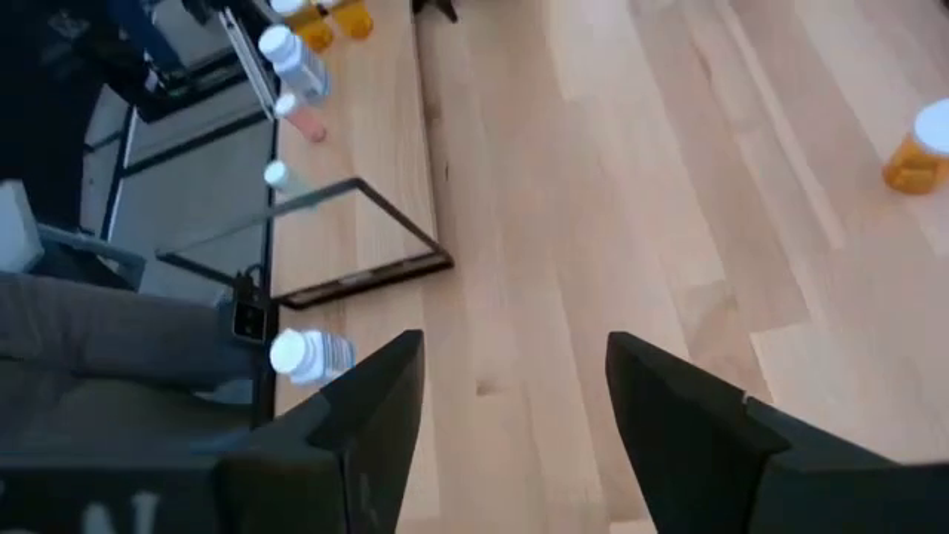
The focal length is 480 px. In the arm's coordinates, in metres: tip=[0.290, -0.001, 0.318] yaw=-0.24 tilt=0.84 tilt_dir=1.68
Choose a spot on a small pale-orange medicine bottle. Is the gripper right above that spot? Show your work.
Small pale-orange medicine bottle: pixel (917, 168)
Spot straight below the gripper: (635, 436)
Gap right in the picture ≈ 0.232 m
Gap up in the picture ≈ 0.182 m
Picture right, in the arm's axes = (cos(yaw), sin(yaw)) = (cos(-0.24), sin(-0.24)) = (0.971, -0.238)
Picture up, in the arm's axes = (-sin(yaw), cos(yaw)) = (0.238, 0.971)
Move = gap right · picture right + gap up · picture up = 0.232 · (0.971, -0.238) + 0.182 · (0.238, 0.971) = (0.269, 0.122) m
New position = tip + move = (0.290, -0.001) + (0.269, 0.122) = (0.559, 0.121) m
Distance to move = √(0.269² + 0.122²) = 0.295 m
Lined up (within 0.02 m)? 0.295 ≥ 0.02, so no
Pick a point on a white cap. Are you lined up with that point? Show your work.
White cap: pixel (930, 131)
Spot straight below the gripper: (635, 436)
Gap right in the picture ≈ 0.229 m
Gap up in the picture ≈ 0.189 m
Picture right, in the arm's axes = (cos(yaw), sin(yaw)) = (cos(-0.24), sin(-0.24)) = (0.971, -0.238)
Picture up, in the arm's axes = (-sin(yaw), cos(yaw)) = (0.238, 0.971)
Move = gap right · picture right + gap up · picture up = 0.229 · (0.971, -0.238) + 0.189 · (0.238, 0.971) = (0.267, 0.129) m
New position = tip + move = (0.290, -0.001) + (0.267, 0.129) = (0.557, 0.128) m
Distance to move = √(0.267² + 0.129²) = 0.297 m
Lined up (within 0.02 m)? 0.297 ≥ 0.02, so no
